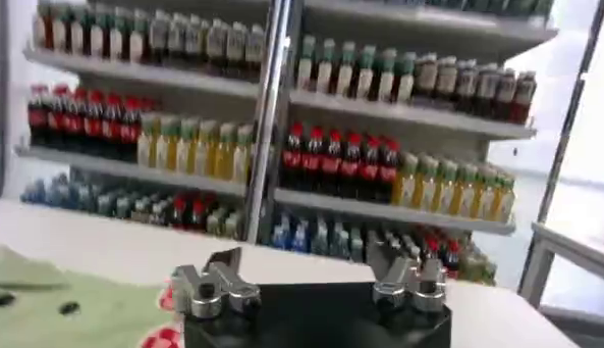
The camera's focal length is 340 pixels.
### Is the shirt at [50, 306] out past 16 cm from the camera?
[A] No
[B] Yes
[B] Yes

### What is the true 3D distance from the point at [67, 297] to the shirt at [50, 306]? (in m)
0.020 m

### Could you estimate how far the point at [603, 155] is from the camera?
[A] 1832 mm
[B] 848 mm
[A] 1832 mm

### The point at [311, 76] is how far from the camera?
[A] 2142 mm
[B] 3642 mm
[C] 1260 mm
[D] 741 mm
[C] 1260 mm

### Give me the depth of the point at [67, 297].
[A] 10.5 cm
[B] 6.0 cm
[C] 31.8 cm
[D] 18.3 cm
[C] 31.8 cm

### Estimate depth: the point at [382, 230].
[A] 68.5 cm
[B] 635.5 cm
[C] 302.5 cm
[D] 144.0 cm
[D] 144.0 cm

